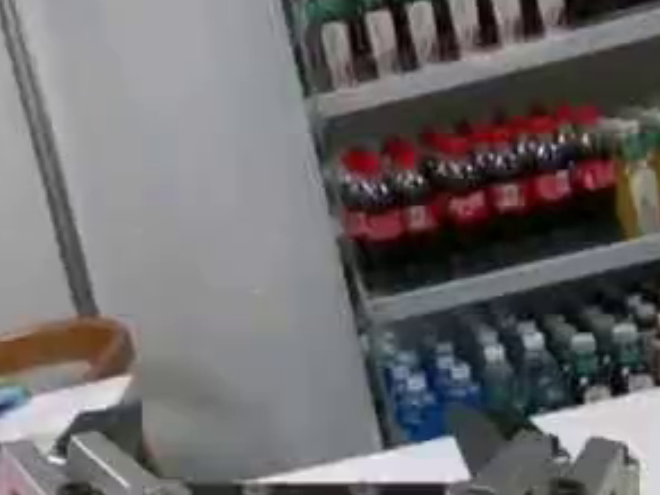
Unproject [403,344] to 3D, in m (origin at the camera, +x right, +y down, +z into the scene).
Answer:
(0.141, 0.192, 1.508)

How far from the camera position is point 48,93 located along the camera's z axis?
5.812 ft

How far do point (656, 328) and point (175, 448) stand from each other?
1177 mm

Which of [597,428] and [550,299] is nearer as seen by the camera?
[597,428]

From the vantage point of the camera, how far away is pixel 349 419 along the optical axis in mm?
1890

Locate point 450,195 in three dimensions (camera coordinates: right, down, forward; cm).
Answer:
(20.0, -8.8, 128.9)

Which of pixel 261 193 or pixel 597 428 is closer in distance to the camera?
pixel 597 428

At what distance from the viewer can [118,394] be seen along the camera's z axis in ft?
2.82

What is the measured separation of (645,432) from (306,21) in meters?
0.96

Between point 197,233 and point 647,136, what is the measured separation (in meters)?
1.01

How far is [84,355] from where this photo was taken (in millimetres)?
1532

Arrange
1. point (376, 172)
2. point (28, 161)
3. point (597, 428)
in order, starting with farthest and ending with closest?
point (28, 161)
point (376, 172)
point (597, 428)

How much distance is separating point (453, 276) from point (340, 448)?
0.79 metres

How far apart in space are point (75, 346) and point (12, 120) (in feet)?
2.03

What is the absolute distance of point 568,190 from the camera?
128.6cm

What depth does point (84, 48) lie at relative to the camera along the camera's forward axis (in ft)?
5.76

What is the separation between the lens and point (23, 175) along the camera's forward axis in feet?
5.90

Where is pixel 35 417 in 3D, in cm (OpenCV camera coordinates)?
(-35.1, 20.1, 85.6)

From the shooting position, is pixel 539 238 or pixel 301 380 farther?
pixel 301 380

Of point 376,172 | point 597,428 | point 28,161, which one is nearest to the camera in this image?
point 597,428

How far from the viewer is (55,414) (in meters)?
0.85

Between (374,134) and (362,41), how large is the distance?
1.101 feet

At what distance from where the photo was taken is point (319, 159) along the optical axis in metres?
1.15
